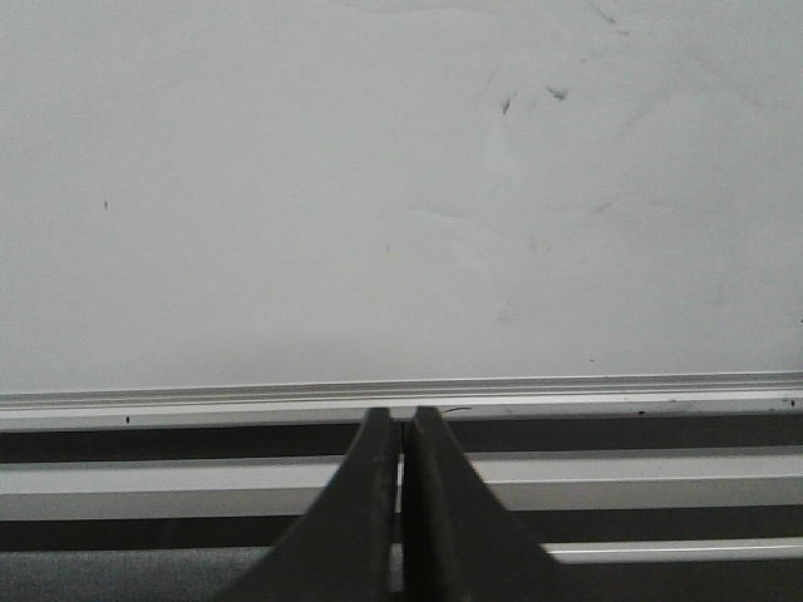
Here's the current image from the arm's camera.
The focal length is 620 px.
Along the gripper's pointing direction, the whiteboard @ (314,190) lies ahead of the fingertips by 5 inches.
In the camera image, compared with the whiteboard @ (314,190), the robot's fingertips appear lower.
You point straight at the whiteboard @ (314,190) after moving 1 inch to the left and 1 inch up.
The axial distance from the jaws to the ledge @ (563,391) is 5 inches.
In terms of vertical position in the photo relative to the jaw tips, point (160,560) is further down.
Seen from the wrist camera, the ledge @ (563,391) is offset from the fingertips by 3 inches to the right.
